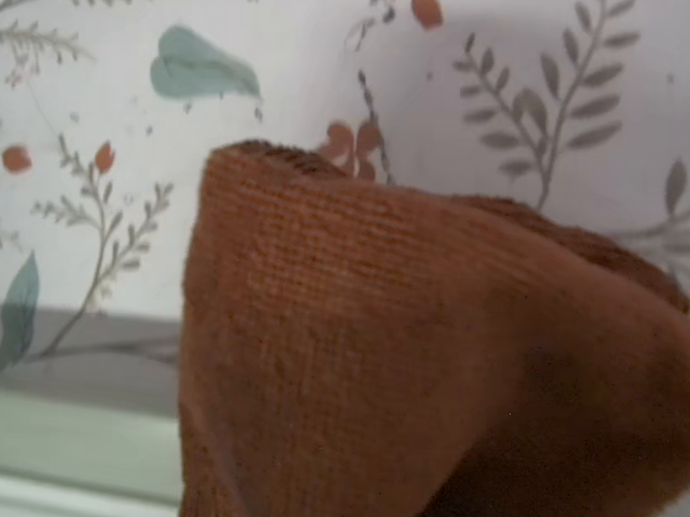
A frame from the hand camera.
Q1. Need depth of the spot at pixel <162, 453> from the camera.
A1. 13 centimeters

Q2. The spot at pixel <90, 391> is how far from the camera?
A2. 14 centimeters

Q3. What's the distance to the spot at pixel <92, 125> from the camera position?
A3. 15 centimeters

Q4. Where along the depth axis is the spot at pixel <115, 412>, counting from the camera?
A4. 13 centimeters

